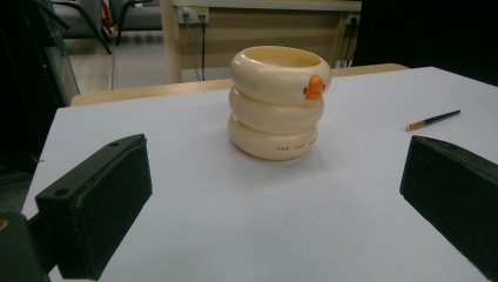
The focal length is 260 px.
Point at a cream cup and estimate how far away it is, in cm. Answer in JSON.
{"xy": [281, 74], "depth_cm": 22.4}
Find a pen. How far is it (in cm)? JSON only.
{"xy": [419, 125], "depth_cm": 36.1}
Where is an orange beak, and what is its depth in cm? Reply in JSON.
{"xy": [311, 91], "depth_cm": 22.6}
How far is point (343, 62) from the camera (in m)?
2.02
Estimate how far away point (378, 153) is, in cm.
30.6
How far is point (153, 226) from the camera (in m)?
0.20
